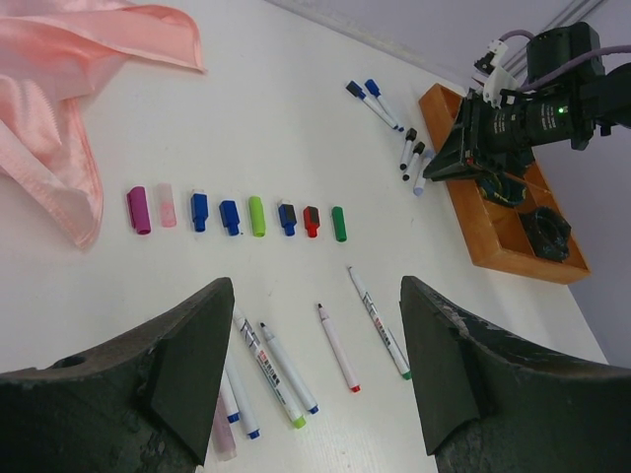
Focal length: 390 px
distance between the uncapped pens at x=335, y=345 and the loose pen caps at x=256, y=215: 14.6 cm.
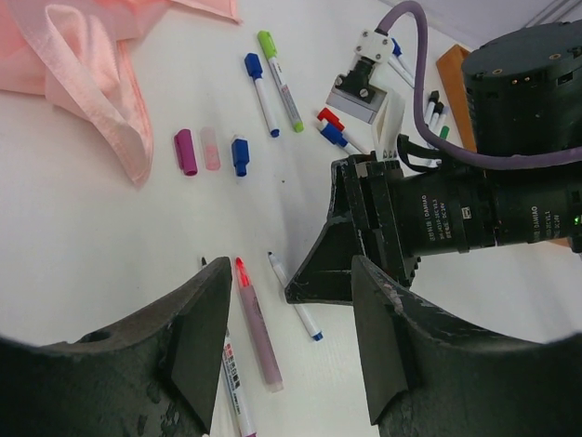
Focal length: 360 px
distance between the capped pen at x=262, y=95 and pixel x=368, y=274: 31.7 cm.
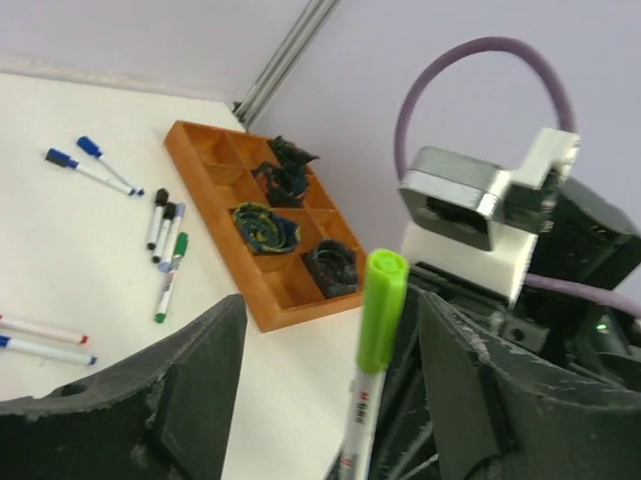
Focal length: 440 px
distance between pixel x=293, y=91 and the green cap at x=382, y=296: 81.9 cm.
